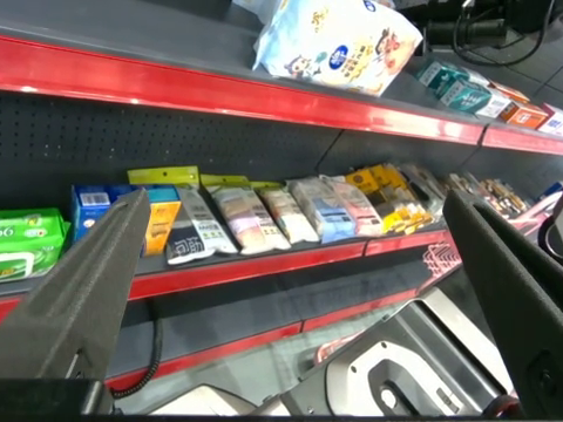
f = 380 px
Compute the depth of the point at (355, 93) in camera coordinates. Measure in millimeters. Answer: About 544 mm from the camera.
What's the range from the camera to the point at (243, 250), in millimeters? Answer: Estimated at 810 mm.
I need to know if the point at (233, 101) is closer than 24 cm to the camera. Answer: no
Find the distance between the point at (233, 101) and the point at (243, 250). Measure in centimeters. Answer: Looks like 43.3 cm.
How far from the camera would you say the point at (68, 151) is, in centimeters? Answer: Roughly 69.2 cm from the viewpoint.
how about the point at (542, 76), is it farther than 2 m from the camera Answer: no
